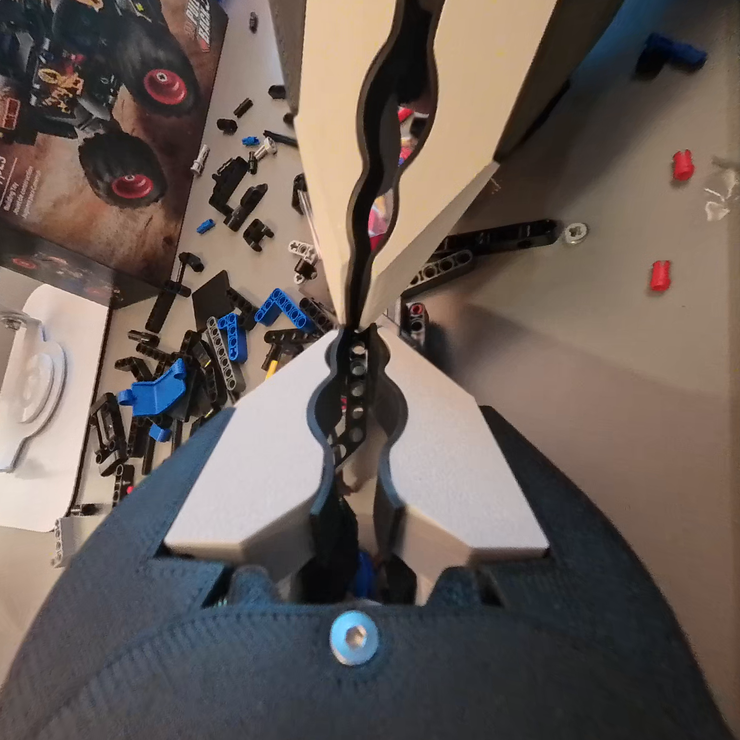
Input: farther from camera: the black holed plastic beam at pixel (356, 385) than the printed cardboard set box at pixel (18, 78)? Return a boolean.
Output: False
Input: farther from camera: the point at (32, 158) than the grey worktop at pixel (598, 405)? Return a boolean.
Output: True
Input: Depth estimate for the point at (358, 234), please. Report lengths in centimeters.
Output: About 12.2 centimeters.
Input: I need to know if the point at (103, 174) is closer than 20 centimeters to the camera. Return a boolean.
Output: False
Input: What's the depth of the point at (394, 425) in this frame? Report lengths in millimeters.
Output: About 105 millimeters.
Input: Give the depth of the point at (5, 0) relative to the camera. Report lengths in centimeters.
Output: About 20.1 centimeters.
